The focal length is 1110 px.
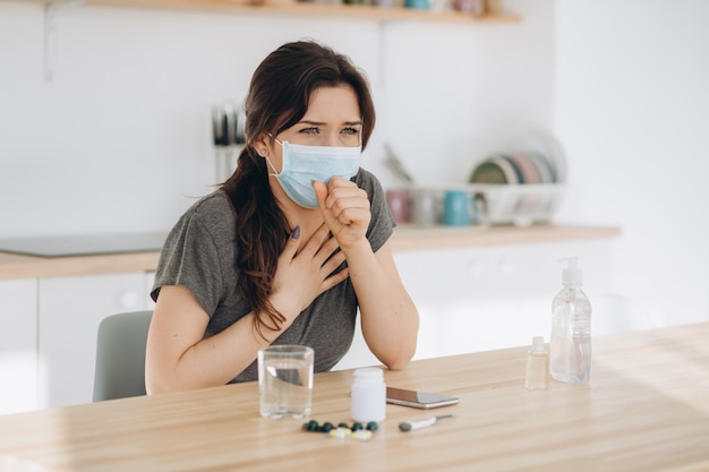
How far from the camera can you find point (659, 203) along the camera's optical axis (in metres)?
4.41

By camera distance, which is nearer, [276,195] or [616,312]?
[276,195]

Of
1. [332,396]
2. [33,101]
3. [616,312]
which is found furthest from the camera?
[33,101]

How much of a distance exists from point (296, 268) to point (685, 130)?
295 cm

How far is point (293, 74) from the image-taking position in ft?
6.38

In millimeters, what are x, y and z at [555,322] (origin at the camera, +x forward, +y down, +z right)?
(1843, 143, 335)

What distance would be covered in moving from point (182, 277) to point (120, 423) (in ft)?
1.38

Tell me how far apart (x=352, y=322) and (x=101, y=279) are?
101 centimetres

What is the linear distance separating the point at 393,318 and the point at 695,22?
9.69 ft

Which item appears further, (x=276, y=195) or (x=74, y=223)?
(x=74, y=223)

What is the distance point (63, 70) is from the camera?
341 cm

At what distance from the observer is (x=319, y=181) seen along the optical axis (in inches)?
75.4

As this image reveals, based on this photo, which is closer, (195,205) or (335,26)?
(195,205)

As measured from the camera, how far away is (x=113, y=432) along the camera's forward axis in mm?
1428

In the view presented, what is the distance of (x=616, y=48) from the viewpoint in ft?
13.9

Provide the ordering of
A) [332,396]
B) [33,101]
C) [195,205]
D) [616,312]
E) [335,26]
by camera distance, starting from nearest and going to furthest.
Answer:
1. [332,396]
2. [195,205]
3. [616,312]
4. [33,101]
5. [335,26]

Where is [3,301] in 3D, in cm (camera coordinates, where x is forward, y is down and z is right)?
(272, 16, -86)

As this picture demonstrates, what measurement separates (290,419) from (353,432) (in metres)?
0.12

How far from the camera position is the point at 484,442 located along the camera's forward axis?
142 cm

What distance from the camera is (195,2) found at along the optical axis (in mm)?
3438

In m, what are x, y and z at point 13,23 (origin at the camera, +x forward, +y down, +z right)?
(3.31, -0.64, -1.02)

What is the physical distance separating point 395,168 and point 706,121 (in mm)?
1378

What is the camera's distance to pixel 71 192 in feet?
11.3
